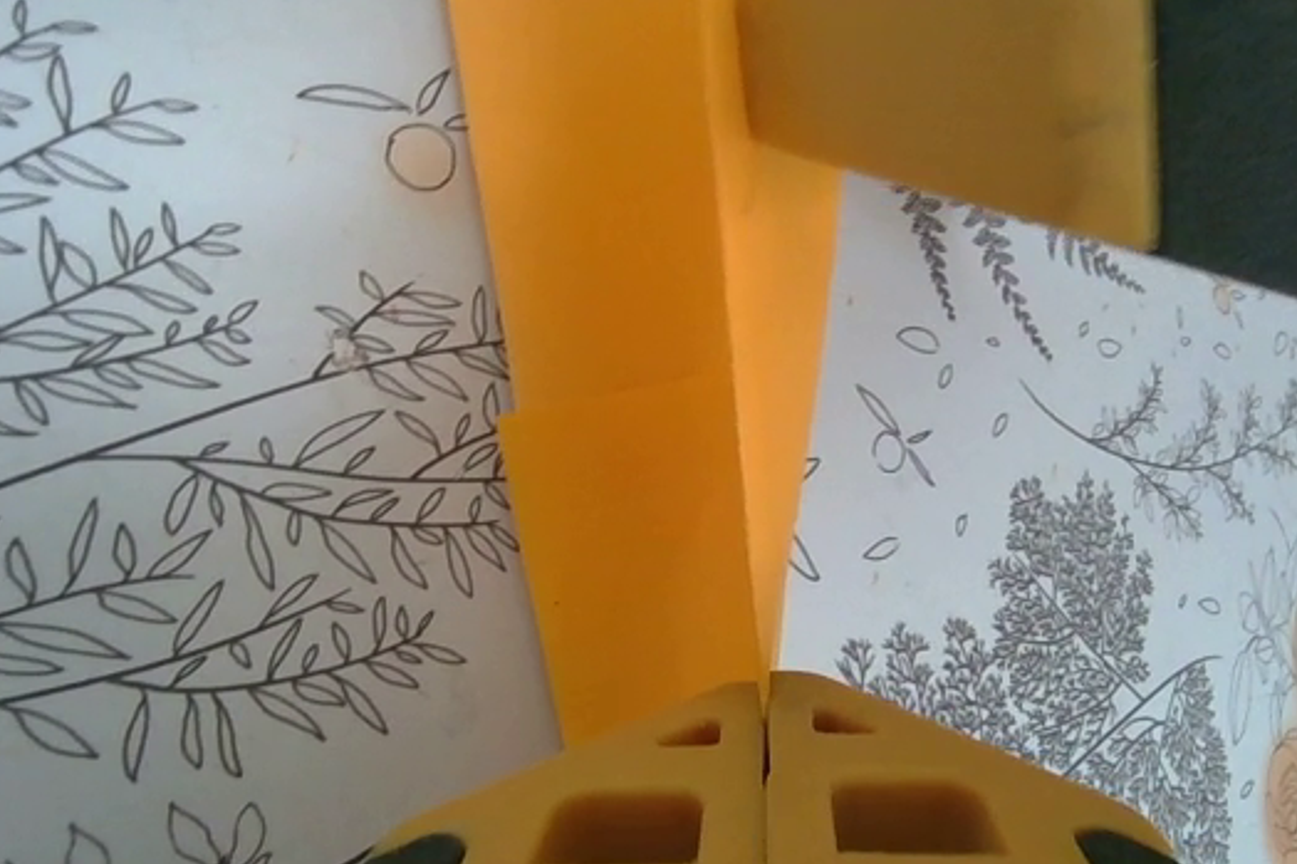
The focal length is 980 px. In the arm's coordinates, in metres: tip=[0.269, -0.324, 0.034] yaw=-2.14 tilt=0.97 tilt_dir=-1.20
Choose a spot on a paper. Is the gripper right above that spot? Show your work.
Paper: at (622, 266)
Spot straight below the gripper: (621, 716)
Offset right in the picture ~ -0.011 m
Offset up in the picture ~ 0.049 m
Picture right, in the arm's axes = (cos(yaw), sin(yaw)) = (cos(-2.14), sin(-2.14)) = (-0.539, -0.842)
Picture up, in the arm's axes = (-sin(yaw), cos(yaw)) = (0.842, -0.539)
Move = offset right * picture right + offset up * picture up = -0.011 * (-0.539, -0.842) + 0.049 * (0.842, -0.539) = (0.047, -0.017) m
Target = tip + move = (0.269, -0.324) + (0.047, -0.017) = (0.316, -0.341) m
Length of the move = sqrt(0.047**2 + (-0.017)**2) = 0.050 m
Lined up (within 0.02 m)? 0.050 >= 0.02, so no
